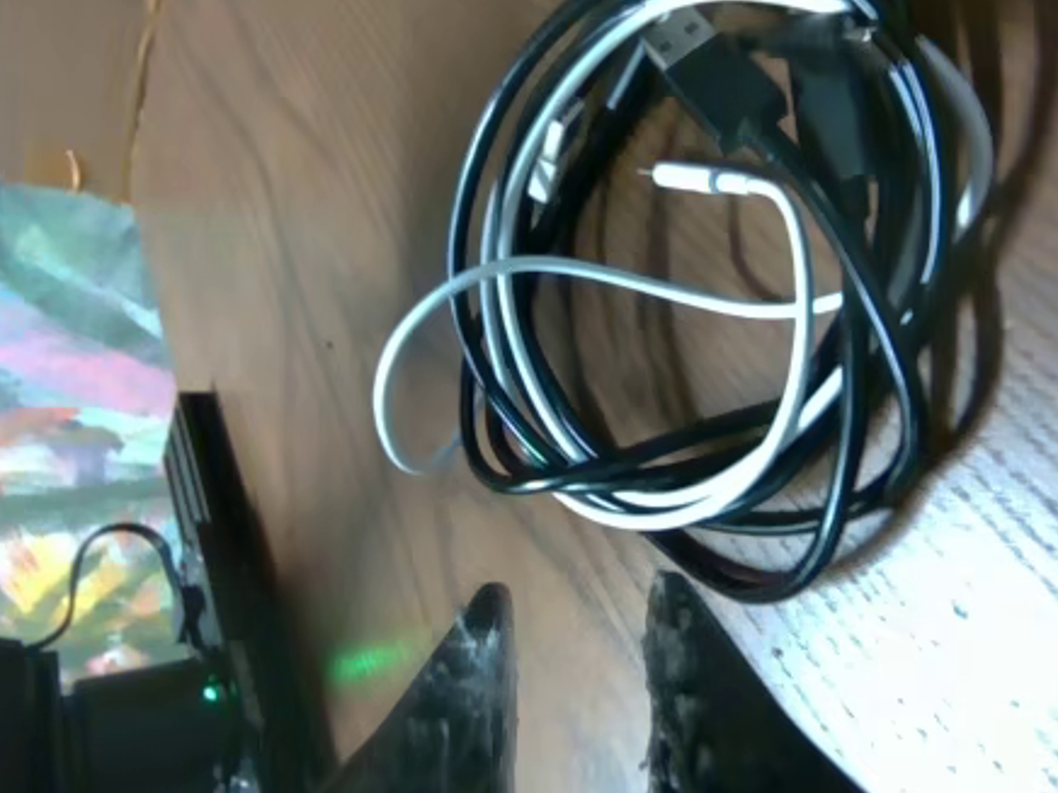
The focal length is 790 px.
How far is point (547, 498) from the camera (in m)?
0.224
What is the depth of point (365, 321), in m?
0.323
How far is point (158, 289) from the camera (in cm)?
62.8
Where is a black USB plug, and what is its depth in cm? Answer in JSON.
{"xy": [726, 90], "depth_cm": 14.0}
